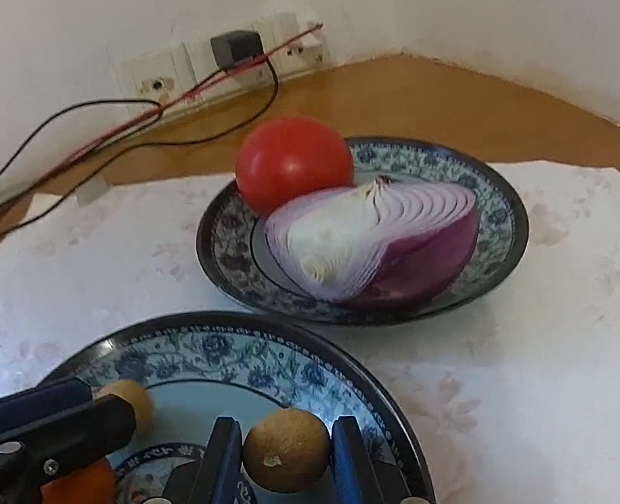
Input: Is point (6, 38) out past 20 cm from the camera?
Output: yes
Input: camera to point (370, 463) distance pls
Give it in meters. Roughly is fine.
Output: 0.09 m
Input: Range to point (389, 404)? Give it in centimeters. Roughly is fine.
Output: 12 cm
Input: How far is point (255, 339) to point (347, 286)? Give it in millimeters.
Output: 46 mm
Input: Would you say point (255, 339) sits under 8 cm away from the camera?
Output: no
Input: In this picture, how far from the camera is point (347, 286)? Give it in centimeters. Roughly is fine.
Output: 14 cm
